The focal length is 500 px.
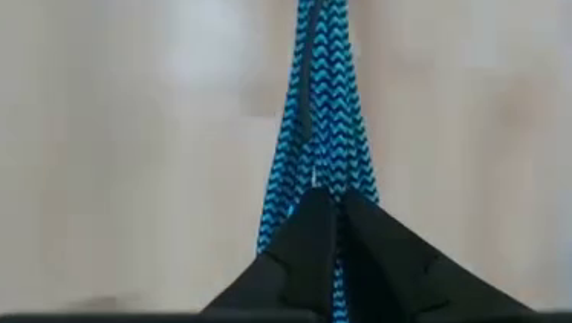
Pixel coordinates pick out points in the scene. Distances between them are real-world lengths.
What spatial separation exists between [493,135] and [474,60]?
4.9 cm

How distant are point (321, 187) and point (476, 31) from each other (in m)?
0.23

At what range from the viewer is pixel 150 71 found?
0.746ft

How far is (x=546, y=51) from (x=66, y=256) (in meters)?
0.31

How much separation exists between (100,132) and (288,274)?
6.99 inches

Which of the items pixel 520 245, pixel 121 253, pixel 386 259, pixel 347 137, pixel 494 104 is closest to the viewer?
pixel 386 259

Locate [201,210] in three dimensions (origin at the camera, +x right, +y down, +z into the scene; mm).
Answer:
(-41, 23, 246)

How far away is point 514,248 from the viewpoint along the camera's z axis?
1.087ft

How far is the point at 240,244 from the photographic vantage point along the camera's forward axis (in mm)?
256

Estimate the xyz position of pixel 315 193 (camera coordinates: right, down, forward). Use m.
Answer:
(0.006, 0.006, 0.104)

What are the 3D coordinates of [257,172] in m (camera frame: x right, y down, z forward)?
(-0.014, 0.005, 0.255)

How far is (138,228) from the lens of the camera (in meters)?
0.23

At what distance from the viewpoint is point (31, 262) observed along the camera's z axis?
0.721 ft

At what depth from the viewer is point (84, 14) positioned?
0.21m

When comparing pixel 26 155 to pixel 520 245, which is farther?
pixel 520 245

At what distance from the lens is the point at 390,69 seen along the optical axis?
0.28m

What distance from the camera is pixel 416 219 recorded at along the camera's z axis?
29.8 centimetres

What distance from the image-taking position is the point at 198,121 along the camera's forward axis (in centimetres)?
23.9

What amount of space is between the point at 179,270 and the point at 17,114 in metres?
0.10

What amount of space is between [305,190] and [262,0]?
15.8cm

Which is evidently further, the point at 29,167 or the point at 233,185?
the point at 233,185

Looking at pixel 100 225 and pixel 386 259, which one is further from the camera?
pixel 100 225

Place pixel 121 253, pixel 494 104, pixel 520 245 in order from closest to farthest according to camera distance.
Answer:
pixel 121 253
pixel 494 104
pixel 520 245
